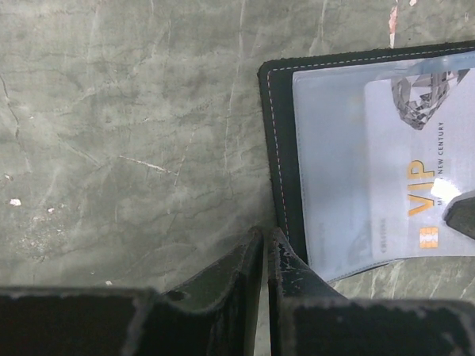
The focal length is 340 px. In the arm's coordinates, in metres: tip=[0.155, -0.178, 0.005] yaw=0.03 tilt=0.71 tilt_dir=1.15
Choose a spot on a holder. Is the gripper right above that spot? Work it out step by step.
Holder: at (279, 158)
Where the gripper would land: (261, 229)
Offset right in the picture ≈ 0.005 m
Offset up in the picture ≈ 0.032 m
Picture right, in the arm's axes = (cos(yaw), sin(yaw)) = (cos(0.03), sin(0.03)) = (1.000, 0.030)
Picture up, in the arm's axes = (-sin(yaw), cos(yaw)) = (-0.030, 1.000)
Move = offset right * picture right + offset up * picture up = 0.005 * (1.000, 0.030) + 0.032 * (-0.030, 1.000) = (0.004, 0.032) m
Goal = tip + move = (0.155, -0.178) + (0.004, 0.032) = (0.159, -0.146) m
Length of the move = sqrt(0.004^2 + 0.032^2) = 0.032 m
Lined up (within 0.02 m)? 0.032 >= 0.02, so no
